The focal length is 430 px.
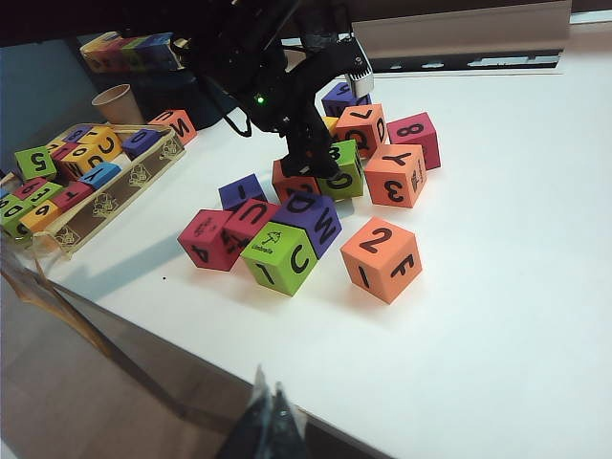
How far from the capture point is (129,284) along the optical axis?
0.546 m

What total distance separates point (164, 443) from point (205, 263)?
36.69 inches

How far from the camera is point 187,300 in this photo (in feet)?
1.613

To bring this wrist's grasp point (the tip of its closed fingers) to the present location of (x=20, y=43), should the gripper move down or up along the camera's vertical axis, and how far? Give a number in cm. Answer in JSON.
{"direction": "up", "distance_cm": 17.1}

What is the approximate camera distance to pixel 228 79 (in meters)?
0.395

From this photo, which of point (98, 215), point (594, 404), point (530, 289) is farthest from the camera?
point (98, 215)

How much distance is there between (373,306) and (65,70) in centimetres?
329.2

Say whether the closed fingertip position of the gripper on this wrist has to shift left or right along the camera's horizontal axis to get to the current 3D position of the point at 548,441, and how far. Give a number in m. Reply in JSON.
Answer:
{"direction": "right", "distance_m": 0.165}

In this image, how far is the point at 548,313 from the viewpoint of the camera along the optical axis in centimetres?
35.1

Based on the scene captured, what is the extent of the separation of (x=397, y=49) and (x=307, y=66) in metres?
0.449

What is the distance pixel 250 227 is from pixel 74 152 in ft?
1.644

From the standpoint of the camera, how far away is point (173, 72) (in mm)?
818

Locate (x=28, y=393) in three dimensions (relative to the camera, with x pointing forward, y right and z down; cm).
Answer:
(150.4, -97.9, 57.2)

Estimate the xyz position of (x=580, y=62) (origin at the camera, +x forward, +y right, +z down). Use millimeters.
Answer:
(591, 365, -225)

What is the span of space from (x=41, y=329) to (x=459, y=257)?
5.995 feet

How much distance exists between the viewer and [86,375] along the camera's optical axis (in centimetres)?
148.0

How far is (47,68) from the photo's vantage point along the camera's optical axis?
2863 millimetres

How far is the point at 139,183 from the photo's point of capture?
0.702 metres

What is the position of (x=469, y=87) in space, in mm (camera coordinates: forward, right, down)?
(632, 229, -204)

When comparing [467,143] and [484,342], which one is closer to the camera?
[484,342]

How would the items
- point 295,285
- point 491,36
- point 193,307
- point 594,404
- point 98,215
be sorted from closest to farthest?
1. point 594,404
2. point 295,285
3. point 193,307
4. point 98,215
5. point 491,36

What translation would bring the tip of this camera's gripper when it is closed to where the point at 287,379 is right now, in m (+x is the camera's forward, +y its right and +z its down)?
(0.284, -0.012, 0.095)

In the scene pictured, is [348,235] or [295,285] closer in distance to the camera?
[295,285]

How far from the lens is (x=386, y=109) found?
2.175ft

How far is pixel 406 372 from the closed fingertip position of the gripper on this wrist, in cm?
28.2

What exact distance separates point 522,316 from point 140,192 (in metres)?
0.584

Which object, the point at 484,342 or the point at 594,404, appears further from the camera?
the point at 484,342
